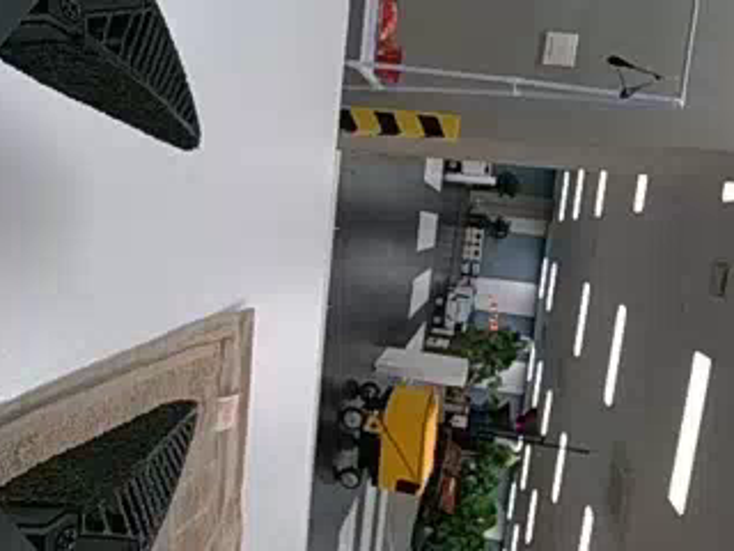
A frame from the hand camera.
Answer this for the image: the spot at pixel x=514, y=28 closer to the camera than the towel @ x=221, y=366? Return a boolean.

False

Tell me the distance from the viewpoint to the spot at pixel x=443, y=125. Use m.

Approximately 2.028 meters

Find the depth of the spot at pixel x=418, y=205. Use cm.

Approximately 639.1 centimeters

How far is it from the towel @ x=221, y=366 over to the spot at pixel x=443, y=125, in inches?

Approximately 72.4 inches

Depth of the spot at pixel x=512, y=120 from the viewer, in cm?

Approximately 194.1 centimeters

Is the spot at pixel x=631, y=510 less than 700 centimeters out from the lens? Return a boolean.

True

